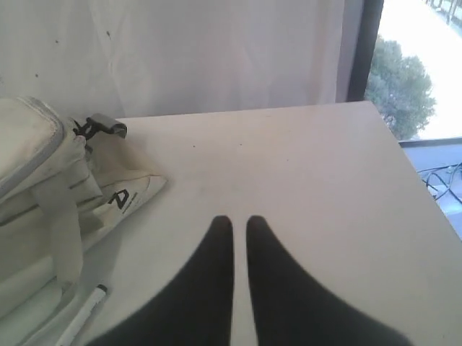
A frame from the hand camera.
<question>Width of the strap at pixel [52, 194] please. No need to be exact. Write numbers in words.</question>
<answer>thirty-eight millimetres</answer>
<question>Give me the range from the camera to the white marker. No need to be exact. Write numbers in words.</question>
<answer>four hundred eighteen millimetres</answer>
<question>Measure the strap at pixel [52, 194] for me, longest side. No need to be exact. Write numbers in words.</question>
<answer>one hundred twenty-eight millimetres</answer>
